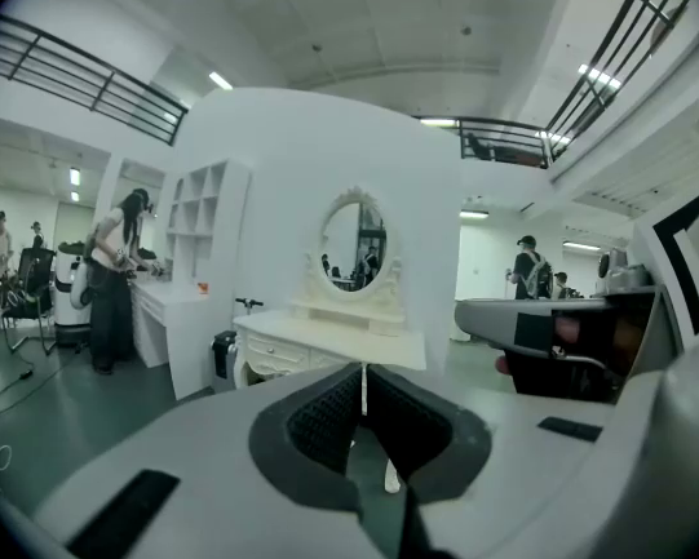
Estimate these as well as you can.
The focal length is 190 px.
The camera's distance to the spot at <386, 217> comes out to 1096 mm.
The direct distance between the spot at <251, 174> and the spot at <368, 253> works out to 1247 mm.
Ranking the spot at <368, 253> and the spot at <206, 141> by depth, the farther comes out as the spot at <206, 141>.
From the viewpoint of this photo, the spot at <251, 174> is 1453 mm away.
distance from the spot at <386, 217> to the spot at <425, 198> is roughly 263 mm
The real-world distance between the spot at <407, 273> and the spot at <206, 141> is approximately 2614 mm.
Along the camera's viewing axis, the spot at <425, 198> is 1043 mm out.
